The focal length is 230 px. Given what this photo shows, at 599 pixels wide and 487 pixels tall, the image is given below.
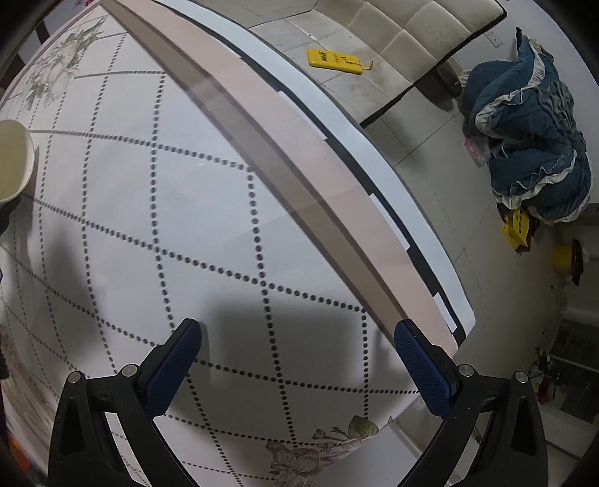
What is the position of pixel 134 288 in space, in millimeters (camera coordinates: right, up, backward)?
(-91, -19, -105)

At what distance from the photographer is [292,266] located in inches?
4.80

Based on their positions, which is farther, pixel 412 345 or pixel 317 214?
pixel 317 214

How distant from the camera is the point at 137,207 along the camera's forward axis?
0.339 ft

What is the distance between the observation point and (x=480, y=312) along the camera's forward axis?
1.088 m

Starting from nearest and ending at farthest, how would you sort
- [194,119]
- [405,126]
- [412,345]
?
[412,345] < [194,119] < [405,126]

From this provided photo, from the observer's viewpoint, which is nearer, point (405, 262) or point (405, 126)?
point (405, 262)

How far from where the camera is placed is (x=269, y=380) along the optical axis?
0.402 feet

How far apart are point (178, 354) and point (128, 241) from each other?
2.73 inches

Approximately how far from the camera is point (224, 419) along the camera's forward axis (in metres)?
0.118

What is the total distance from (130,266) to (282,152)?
0.106 meters

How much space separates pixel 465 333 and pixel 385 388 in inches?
3.45

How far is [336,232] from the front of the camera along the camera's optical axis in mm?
125

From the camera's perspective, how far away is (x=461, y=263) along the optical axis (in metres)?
1.019

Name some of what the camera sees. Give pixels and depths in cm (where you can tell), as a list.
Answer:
- padded seat (412, 41)
- table (210, 210): 11.2 cm

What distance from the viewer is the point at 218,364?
0.381ft

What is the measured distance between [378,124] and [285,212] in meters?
1.021

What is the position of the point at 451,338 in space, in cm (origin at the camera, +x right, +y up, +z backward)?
(12.4, -6.8, -14.7)
